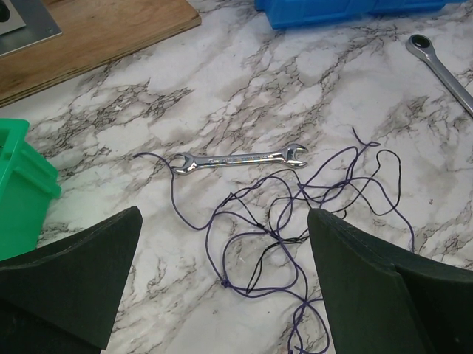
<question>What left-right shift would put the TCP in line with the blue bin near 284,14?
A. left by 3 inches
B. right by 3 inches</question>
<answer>B.</answer>
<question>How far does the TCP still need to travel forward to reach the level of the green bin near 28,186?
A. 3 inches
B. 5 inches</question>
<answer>A.</answer>
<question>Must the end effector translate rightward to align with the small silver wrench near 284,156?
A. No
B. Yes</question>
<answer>B.</answer>
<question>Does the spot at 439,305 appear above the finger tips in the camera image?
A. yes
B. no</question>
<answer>B.</answer>
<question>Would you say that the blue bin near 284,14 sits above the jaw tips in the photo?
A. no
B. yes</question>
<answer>B.</answer>
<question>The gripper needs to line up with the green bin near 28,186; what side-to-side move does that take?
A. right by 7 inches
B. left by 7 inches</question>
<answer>B.</answer>
